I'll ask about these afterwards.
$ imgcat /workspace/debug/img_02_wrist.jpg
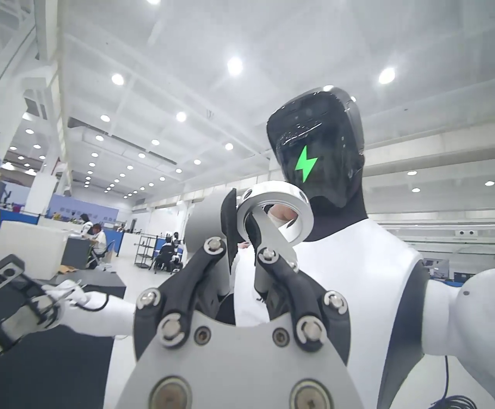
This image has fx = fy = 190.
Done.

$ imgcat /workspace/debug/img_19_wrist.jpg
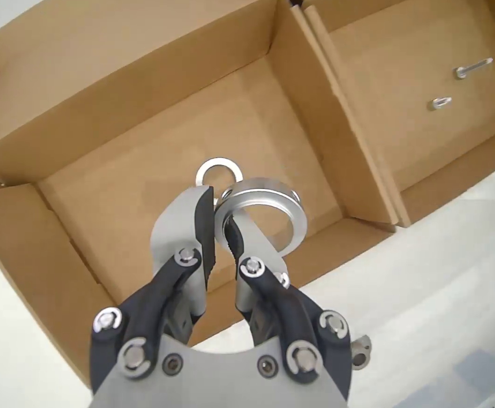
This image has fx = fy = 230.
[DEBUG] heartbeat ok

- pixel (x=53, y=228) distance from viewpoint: 0.20 metres.
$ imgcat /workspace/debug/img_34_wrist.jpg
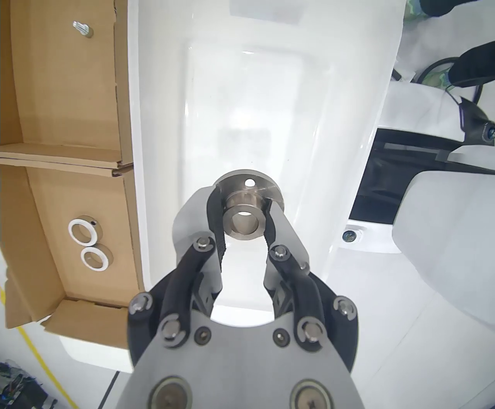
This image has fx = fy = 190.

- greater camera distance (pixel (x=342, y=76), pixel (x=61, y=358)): Pixel (x=61, y=358).
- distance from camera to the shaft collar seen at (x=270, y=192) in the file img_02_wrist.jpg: 0.11 metres.
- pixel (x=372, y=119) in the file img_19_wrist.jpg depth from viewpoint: 0.27 metres.
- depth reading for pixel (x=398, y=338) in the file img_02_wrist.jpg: 0.19 metres.
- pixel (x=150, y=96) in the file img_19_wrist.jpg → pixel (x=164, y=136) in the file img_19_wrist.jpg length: 0.04 metres.
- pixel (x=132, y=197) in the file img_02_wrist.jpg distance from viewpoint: 6.94 metres.
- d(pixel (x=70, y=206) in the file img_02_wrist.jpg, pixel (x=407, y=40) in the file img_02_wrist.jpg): 9.31 metres.
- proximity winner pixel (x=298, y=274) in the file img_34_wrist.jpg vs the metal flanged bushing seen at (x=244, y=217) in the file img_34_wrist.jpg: Pixel (x=298, y=274) in the file img_34_wrist.jpg.
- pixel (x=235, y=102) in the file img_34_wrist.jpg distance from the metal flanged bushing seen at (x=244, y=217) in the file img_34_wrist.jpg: 0.17 metres.
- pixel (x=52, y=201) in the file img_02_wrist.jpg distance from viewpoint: 5.40 metres.
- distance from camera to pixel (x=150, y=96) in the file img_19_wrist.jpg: 0.20 metres.
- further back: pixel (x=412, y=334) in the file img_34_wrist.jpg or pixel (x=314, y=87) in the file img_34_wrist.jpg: Pixel (x=412, y=334) in the file img_34_wrist.jpg.
